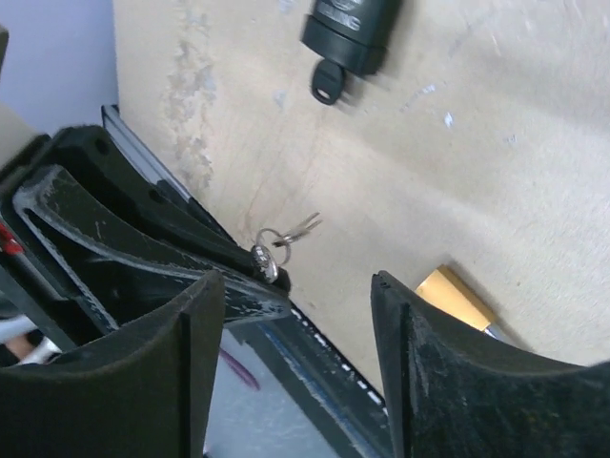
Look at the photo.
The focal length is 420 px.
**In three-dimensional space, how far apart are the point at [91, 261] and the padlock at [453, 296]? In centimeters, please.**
Around 19.9 centimeters

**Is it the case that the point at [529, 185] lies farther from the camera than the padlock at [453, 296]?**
No

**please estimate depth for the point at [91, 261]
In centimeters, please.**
Around 16.9 centimeters

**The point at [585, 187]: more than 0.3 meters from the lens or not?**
No

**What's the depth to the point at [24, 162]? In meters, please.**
Around 0.168 meters

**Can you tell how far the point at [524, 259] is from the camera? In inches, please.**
Around 9.0 inches

